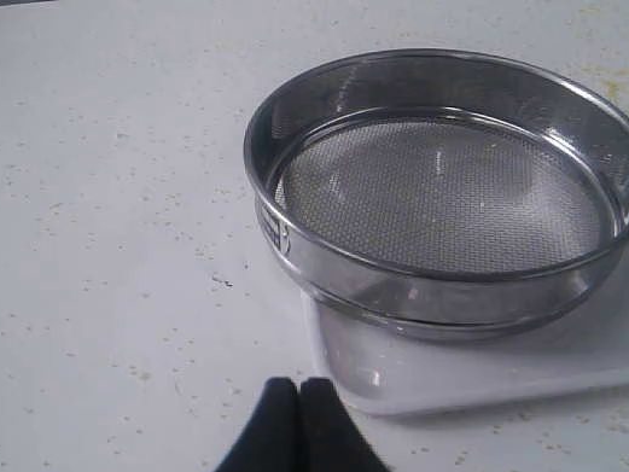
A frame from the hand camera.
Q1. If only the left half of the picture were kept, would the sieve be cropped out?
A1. Yes.

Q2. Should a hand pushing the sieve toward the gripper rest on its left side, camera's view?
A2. No.

